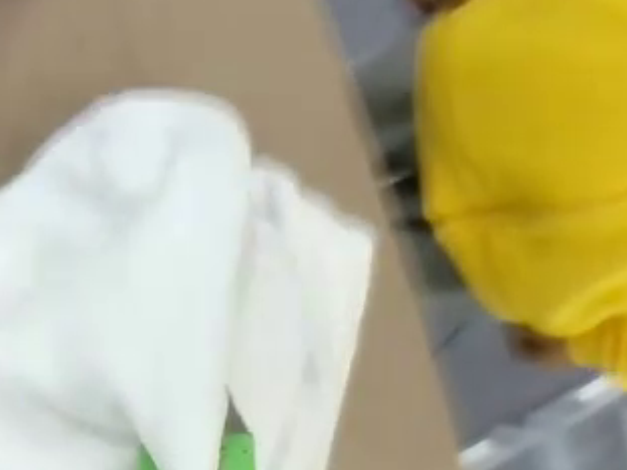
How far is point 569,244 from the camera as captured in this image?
62.4 centimetres

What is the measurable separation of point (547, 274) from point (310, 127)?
0.898ft

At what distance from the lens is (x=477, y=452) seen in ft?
5.047

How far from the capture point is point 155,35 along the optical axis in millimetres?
519

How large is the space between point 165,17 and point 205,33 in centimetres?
3.2

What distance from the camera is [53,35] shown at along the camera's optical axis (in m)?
0.492

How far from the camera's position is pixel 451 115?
70.7 cm

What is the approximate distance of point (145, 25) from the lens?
516mm

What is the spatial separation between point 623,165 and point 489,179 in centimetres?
16.4

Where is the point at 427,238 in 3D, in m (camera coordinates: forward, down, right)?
(0.813, 0.002, 0.127)

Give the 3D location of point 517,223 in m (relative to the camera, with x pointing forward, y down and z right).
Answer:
(0.676, -0.013, 0.193)

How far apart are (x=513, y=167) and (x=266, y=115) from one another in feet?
0.795

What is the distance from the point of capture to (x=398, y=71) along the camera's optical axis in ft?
2.613

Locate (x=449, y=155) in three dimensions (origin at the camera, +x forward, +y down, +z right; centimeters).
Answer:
(73.0, -8.1, 13.7)

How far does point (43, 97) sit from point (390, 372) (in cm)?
34.3

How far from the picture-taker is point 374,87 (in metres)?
0.827

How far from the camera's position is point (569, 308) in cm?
66.8
